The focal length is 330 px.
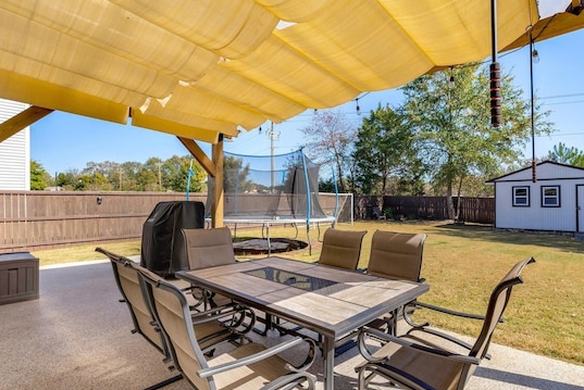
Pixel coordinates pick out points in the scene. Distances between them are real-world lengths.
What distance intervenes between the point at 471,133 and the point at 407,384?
56.3ft

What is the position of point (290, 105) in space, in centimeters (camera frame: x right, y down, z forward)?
(0, -99, 367)

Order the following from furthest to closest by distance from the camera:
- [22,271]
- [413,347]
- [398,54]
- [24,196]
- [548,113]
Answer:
[548,113]
[24,196]
[22,271]
[398,54]
[413,347]

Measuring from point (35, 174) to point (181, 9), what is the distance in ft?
66.9

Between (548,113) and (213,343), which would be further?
(548,113)

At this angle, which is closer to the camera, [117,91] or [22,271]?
[117,91]

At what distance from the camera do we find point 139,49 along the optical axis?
227 centimetres

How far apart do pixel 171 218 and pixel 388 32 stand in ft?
13.6

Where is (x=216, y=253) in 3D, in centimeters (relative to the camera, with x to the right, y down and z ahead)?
(-74, 59, 332)

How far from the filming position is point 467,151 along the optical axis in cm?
1553

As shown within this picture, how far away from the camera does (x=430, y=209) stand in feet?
52.3

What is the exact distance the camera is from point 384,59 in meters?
2.52

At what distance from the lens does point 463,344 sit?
1.82 meters

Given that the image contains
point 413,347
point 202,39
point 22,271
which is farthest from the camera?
point 22,271

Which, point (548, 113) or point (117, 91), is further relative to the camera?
point (548, 113)

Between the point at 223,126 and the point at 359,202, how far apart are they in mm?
13575

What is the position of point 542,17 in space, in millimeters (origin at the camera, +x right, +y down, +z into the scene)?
(1764, -1248, 2222)

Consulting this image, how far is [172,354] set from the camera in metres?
1.68

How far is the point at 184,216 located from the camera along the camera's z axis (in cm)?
522

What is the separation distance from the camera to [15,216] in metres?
7.89

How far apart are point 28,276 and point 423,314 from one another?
495 centimetres

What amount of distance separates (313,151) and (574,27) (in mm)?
19484

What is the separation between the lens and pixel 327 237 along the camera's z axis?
11.6 ft
